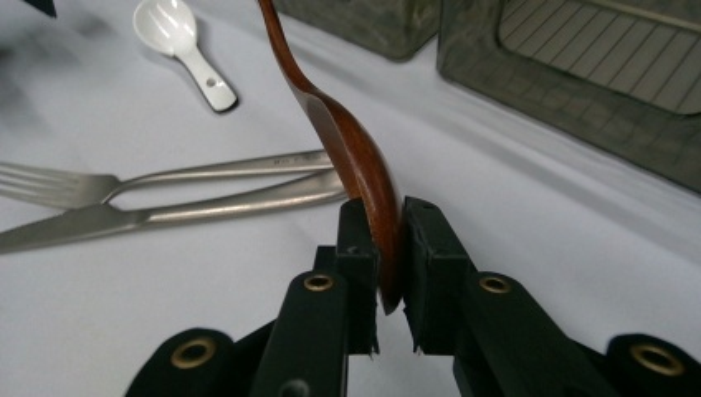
Prompt: Which sits closer to the camera, point x=569, y=93 or point x=212, y=106, in this frame? Reply in plain English.
Response: It looks like point x=569, y=93 is nearer.

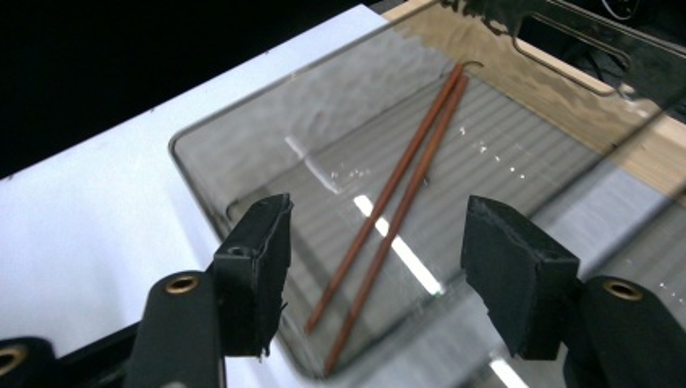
Prompt: Which sits closer to the camera, point x=549, y=337 or point x=518, y=177, in this frame? Reply in plain English.
Response: It looks like point x=549, y=337 is nearer.

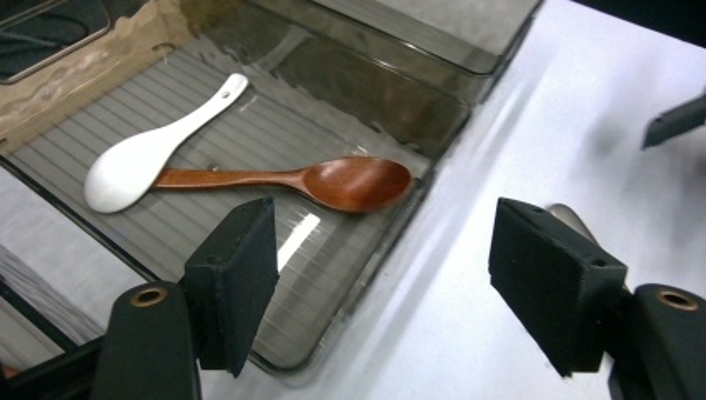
Prompt: Which sits closer to the camera, point x=462, y=87 or point x=343, y=119, in this frame? Reply in plain English.
Response: It looks like point x=462, y=87 is nearer.

